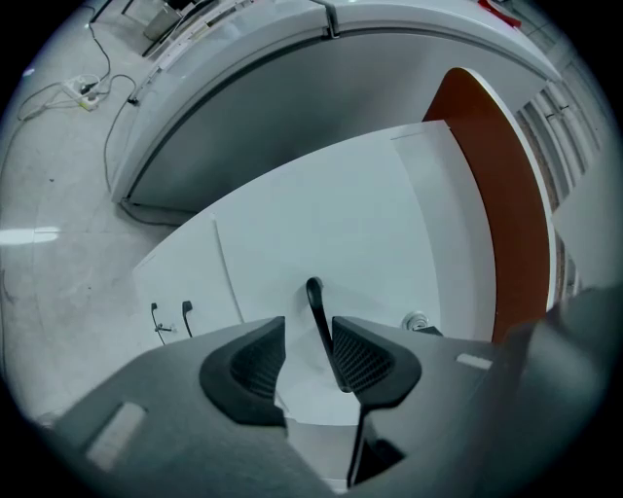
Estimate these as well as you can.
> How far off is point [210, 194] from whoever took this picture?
Somewhere near 440 mm.
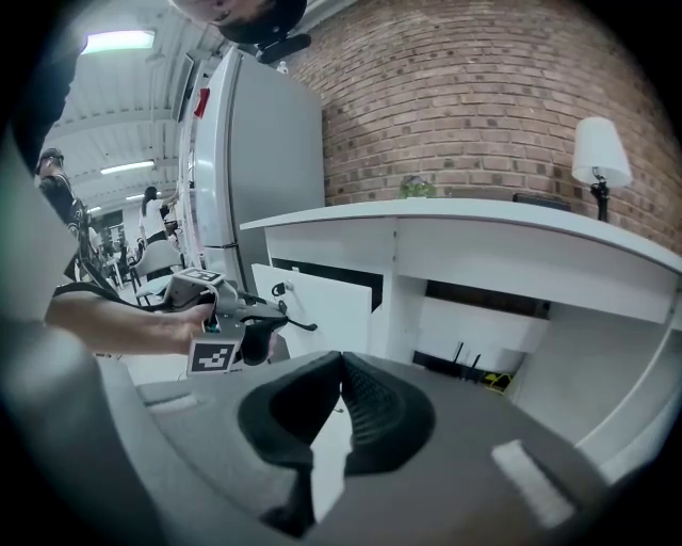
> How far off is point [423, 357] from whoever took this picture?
Somewhere near 715 mm.
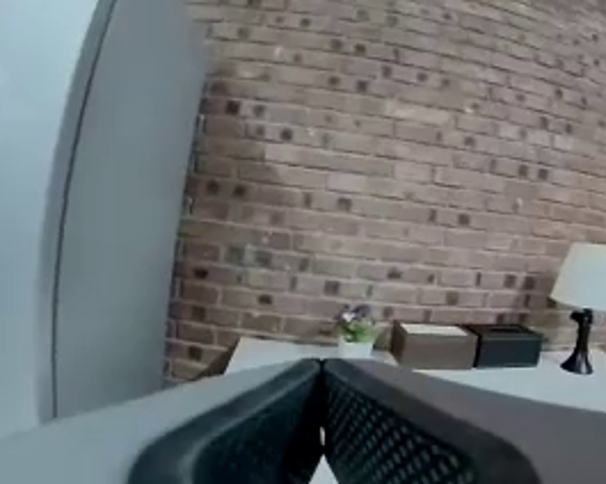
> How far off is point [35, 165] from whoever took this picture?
Somewhere near 322 mm.
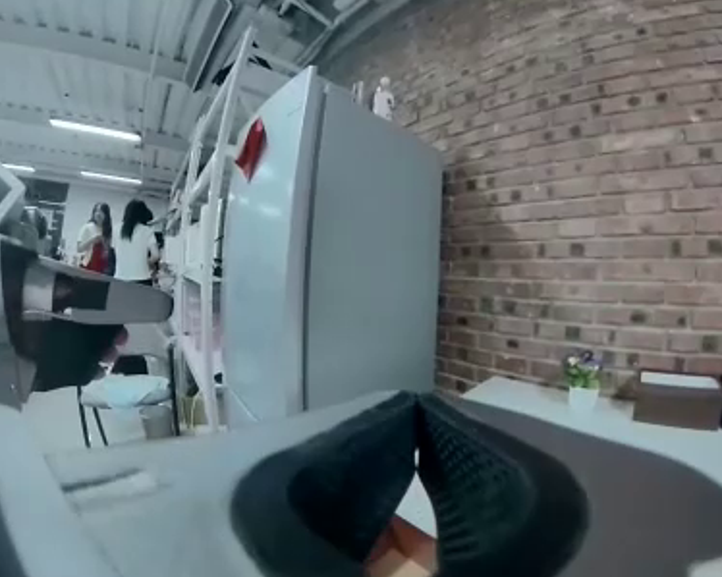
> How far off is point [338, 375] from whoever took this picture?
Somewhere near 700 mm.
